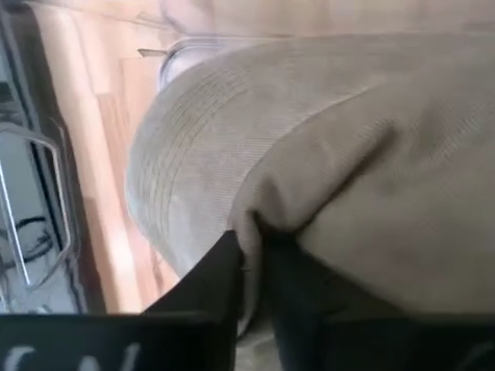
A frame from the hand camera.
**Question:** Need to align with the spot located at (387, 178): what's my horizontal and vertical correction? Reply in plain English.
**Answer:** Go 34 mm to the right and 28 mm up.

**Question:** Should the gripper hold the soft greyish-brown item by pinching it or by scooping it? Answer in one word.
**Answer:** Pinching

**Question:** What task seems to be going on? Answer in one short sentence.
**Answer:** The gripper seems to be handling a piece of greyish-brown cloth.

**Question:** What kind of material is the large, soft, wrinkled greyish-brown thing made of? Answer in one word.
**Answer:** Fabric

